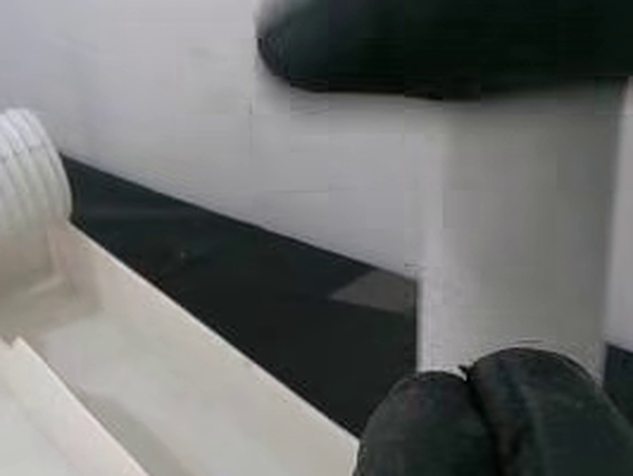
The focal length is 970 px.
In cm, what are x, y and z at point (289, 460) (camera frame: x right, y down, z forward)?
(-0.8, 7.0, 30.0)

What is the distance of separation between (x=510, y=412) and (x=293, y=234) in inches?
17.10

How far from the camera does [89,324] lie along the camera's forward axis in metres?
0.395

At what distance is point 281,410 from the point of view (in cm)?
30.6

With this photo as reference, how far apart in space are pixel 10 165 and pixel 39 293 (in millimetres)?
54

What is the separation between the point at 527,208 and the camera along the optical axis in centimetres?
16.4

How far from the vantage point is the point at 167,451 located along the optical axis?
0.318 m

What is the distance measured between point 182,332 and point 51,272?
0.098 metres

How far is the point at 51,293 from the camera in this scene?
420 mm

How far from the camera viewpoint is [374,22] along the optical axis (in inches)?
5.11

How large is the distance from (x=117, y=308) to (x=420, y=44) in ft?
0.925

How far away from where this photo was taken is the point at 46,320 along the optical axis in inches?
16.00

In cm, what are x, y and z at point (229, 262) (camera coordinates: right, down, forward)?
(-4.4, 1.4, 51.0)

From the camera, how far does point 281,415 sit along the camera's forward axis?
12.05 inches

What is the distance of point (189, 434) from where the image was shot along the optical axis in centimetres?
32.3

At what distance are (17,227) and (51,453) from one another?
0.117 m

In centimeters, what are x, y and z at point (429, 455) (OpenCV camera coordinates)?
(0.9, 1.7, 7.2)
